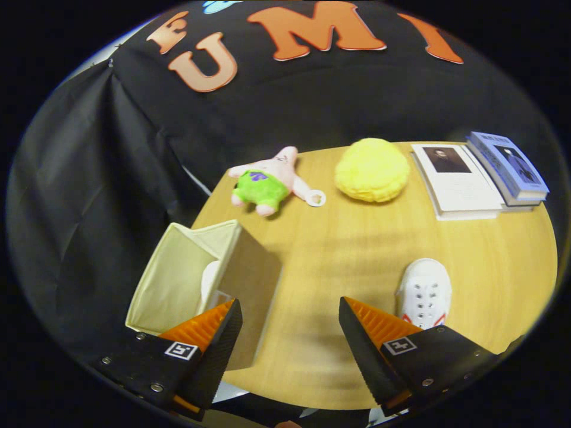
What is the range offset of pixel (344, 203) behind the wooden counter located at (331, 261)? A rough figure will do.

9 centimeters

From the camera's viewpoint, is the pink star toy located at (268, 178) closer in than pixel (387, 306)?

No

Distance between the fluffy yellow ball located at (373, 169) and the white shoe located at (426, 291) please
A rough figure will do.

29 centimeters

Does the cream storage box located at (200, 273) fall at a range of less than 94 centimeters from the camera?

Yes

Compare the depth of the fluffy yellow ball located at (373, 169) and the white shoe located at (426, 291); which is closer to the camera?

The white shoe

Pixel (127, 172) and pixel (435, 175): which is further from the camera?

Pixel (127, 172)

